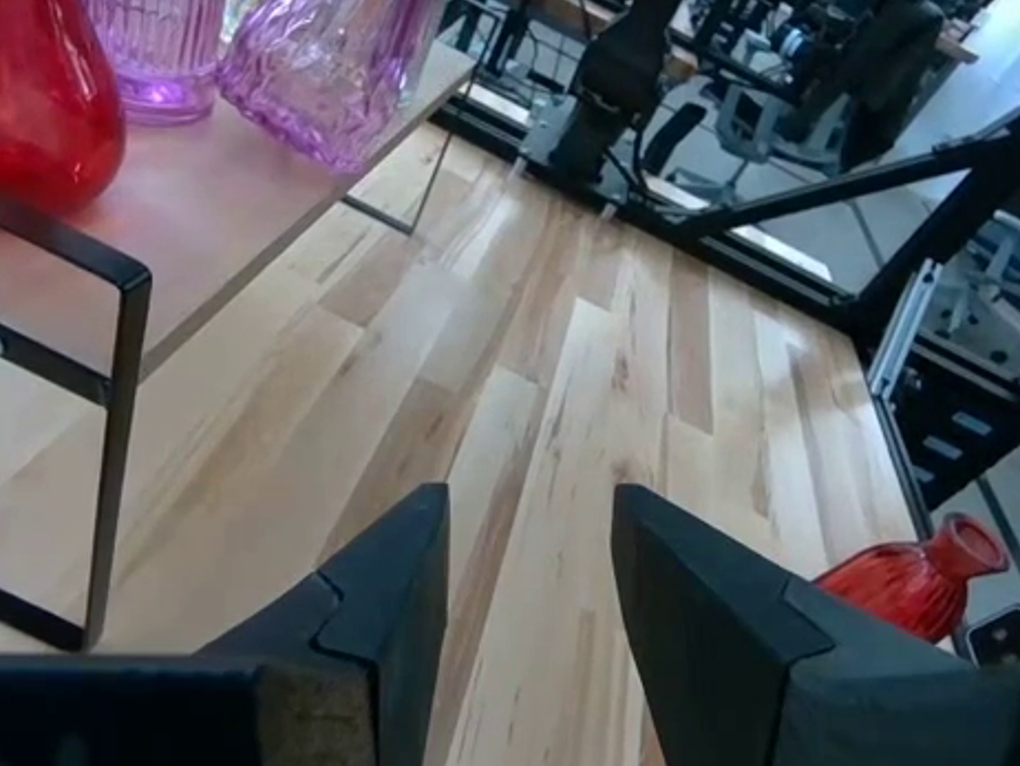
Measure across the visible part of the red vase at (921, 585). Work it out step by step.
Physical size ≈ 5.5 cm
Edges: (896, 543), (949, 632)
Size in pixels = √((949 − 896)² + (632 − 543)²) = 104 px
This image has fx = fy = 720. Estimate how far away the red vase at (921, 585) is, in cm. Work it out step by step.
Depth = focal length × physical size ÷ size in pixels = 720 × 5.5 ÷ 104 = 38.1 cm
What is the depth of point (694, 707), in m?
0.077
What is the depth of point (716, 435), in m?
0.548
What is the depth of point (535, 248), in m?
0.653
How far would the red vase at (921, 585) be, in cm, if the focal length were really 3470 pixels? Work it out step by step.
Depth = focal length × physical size ÷ size in pixels = 3470 × 5.5 ÷ 104 = 183.5 cm
